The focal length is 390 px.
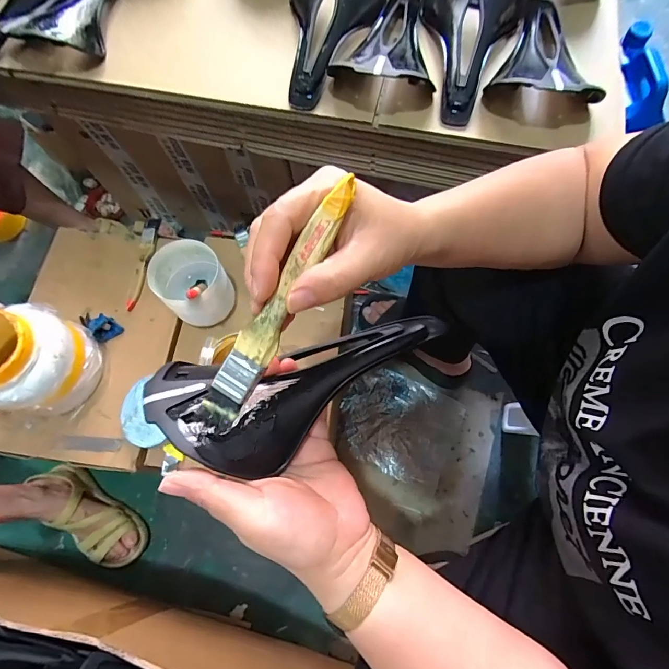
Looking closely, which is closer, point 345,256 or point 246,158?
point 345,256

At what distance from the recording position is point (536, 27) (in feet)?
1.658

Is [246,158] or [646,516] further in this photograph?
[246,158]

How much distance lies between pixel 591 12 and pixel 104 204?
39.56 inches

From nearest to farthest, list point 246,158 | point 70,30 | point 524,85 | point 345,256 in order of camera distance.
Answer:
point 345,256 → point 524,85 → point 70,30 → point 246,158

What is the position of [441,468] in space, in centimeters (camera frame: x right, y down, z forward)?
(20.8, 26.0, 74.1)

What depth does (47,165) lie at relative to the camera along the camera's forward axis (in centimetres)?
92.7

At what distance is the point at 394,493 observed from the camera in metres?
0.728

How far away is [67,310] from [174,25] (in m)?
0.441

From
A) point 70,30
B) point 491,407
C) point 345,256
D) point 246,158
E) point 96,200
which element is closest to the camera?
point 345,256

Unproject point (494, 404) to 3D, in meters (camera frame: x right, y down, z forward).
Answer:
(0.328, 0.144, 0.778)

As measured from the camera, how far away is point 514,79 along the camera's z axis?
42.7 cm

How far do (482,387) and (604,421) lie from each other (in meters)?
0.520

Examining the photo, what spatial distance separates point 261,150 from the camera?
0.585 meters

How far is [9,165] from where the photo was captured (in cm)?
63.9

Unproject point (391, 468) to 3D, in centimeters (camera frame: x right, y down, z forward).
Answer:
(11.1, 25.9, 73.9)

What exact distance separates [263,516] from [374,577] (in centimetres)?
8.0

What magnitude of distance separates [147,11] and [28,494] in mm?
743

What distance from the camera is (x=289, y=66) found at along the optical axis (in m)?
0.553

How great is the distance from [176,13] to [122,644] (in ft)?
2.562

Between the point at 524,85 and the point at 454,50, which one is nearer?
the point at 524,85

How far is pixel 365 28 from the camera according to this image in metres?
0.534

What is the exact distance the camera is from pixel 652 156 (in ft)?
0.812
